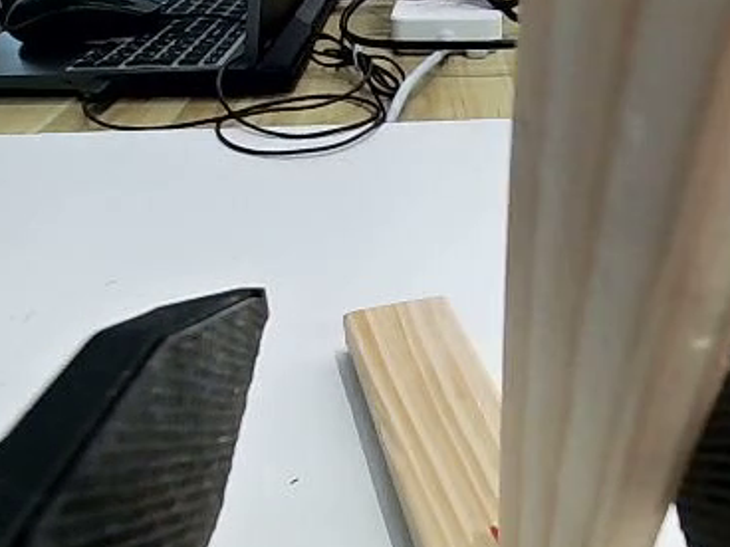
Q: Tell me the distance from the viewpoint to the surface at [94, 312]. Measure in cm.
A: 25.5 cm
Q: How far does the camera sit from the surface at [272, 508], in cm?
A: 17.4 cm
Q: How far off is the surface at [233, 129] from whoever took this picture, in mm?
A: 383 mm
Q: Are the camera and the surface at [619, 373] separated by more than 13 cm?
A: no
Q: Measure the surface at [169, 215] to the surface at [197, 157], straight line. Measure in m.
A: 0.060 m
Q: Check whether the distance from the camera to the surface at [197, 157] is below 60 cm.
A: yes
